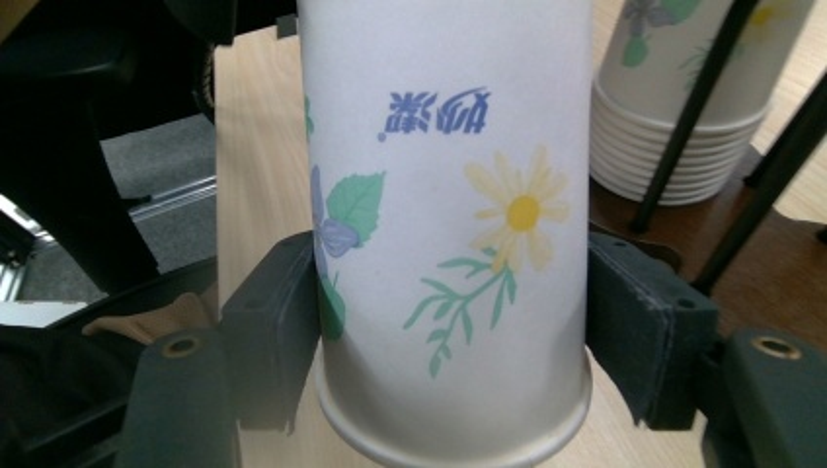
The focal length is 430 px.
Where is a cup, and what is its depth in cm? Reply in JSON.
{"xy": [449, 242], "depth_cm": 5.8}
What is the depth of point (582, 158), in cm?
6.5
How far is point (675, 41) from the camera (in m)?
0.152
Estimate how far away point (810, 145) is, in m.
0.115
